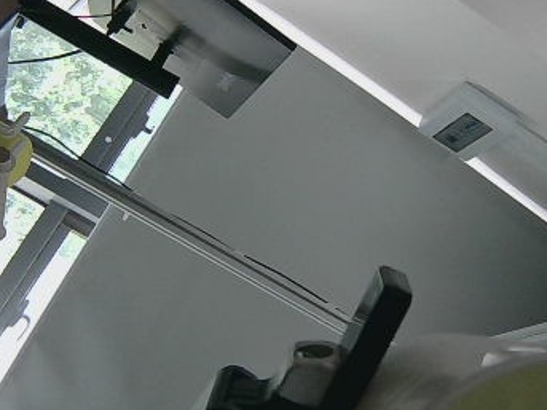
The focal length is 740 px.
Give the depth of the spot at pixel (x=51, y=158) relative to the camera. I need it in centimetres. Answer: Around 131.9 centimetres.
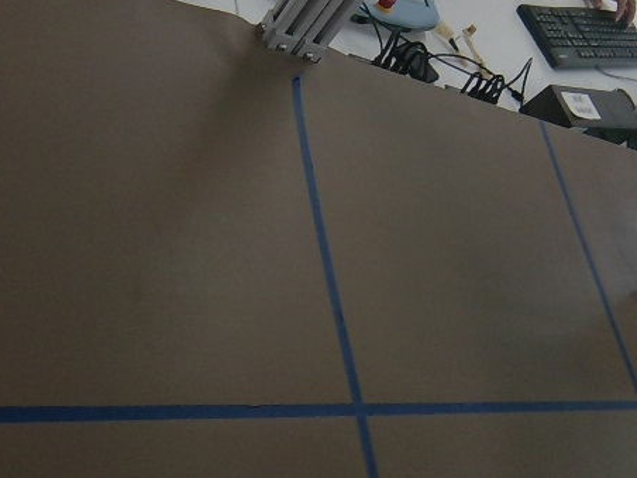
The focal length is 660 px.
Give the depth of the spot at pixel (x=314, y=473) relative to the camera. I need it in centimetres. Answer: Around 47.9 centimetres.
